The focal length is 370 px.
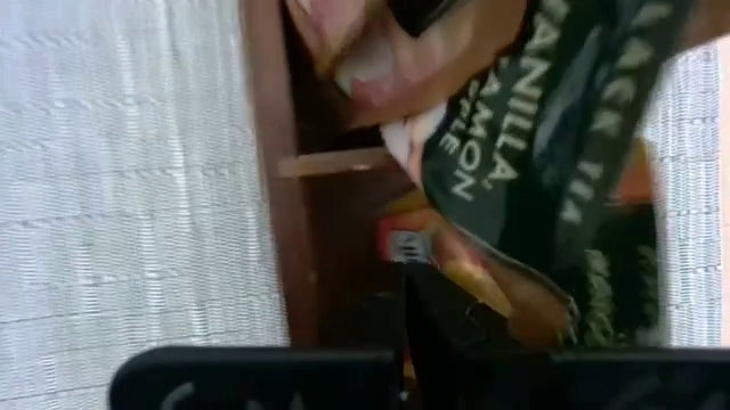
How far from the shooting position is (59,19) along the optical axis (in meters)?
0.111

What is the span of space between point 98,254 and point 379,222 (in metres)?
0.090

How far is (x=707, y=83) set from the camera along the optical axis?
0.426ft

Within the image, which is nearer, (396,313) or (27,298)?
(396,313)

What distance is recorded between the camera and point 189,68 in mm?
115

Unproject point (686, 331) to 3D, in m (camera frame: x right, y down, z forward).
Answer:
(0.117, 0.046, 0.134)

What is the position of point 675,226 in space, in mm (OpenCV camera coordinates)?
(111, 7, 132)

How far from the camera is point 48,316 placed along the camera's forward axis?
11.6cm

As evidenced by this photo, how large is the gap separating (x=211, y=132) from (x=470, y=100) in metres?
0.084

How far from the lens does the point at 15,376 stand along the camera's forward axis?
11.6cm

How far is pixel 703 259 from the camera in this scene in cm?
13.3

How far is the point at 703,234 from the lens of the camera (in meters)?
0.133

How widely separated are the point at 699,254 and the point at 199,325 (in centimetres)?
17.8

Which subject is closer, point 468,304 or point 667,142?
point 468,304

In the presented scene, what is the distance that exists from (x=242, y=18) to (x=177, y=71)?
2.6cm

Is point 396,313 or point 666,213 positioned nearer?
point 396,313

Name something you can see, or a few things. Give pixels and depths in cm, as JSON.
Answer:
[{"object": "divider", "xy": [337, 163], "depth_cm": 8.8}]

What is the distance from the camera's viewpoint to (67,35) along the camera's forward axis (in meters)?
0.111
